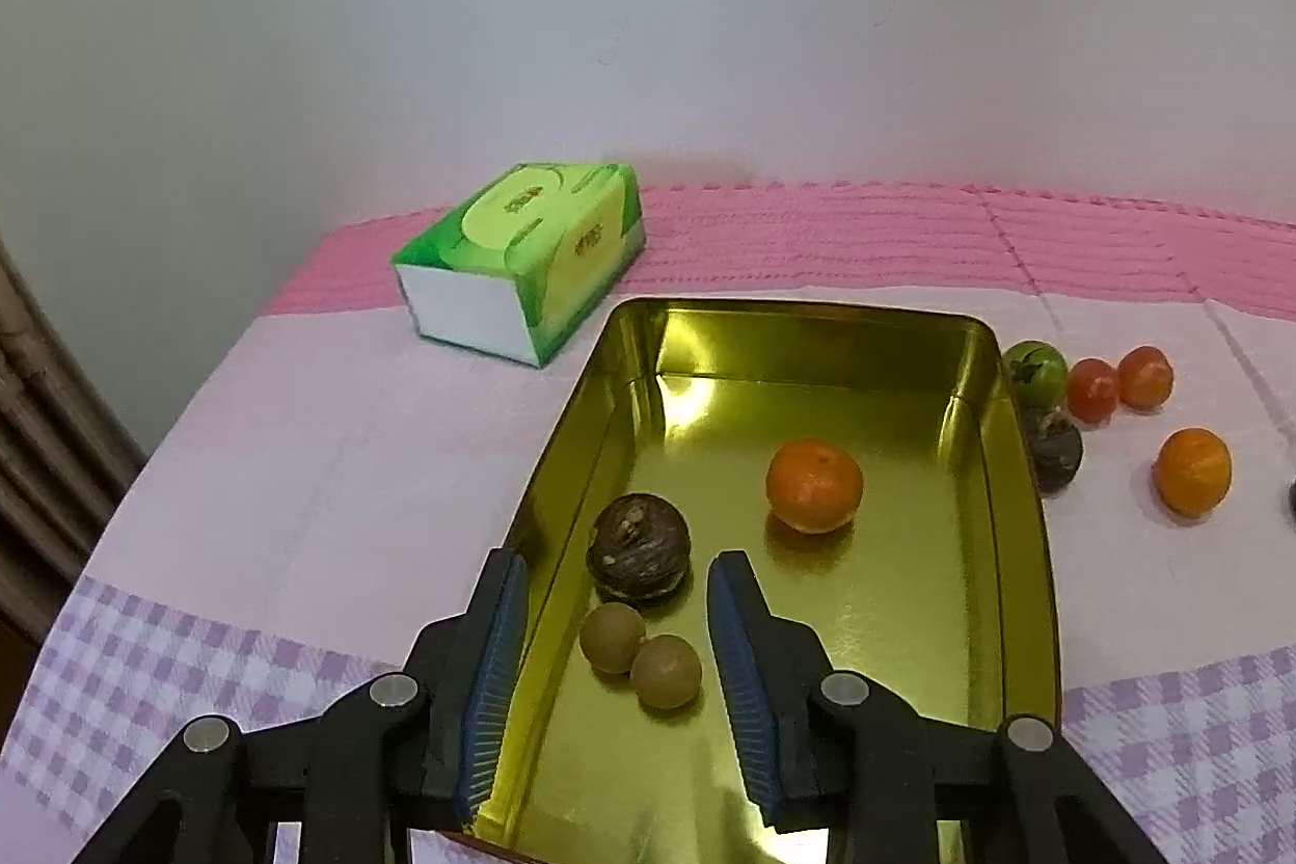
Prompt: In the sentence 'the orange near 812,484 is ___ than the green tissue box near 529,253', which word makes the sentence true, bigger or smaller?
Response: smaller

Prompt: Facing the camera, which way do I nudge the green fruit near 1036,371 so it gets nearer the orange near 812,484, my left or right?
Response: right

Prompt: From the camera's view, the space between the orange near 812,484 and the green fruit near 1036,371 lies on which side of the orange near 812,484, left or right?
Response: right

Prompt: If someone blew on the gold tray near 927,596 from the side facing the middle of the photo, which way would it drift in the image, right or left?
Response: right

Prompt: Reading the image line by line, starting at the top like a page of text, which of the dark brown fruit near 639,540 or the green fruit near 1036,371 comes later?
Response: the dark brown fruit

